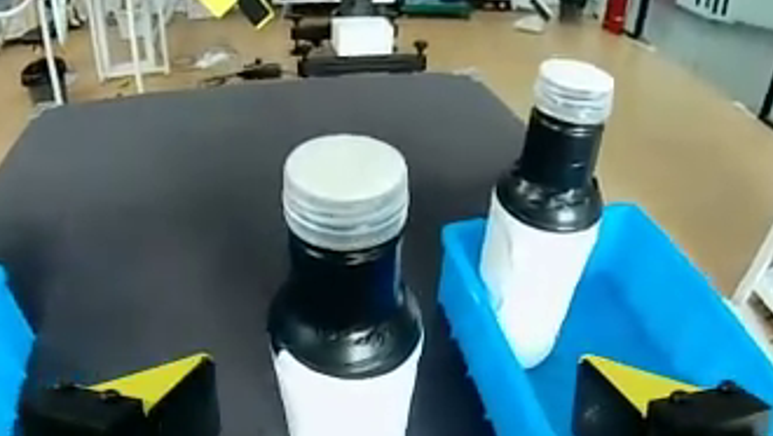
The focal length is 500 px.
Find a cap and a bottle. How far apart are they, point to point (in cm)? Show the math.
Cap: pixel (343, 181), depth: about 14.6 cm
Bottle: pixel (343, 317), depth: about 16.5 cm
Offset across the image: about 4.6 cm
Depth offset = 16.5 - 14.6 = 1.9 cm
Total distance = sqrt(offset across the image^2 + depth offset^2) = sqrt(4.6^2 + 1.9^2) = 5.0 cm
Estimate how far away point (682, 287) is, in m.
0.319
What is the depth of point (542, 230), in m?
0.252
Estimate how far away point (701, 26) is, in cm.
329.5
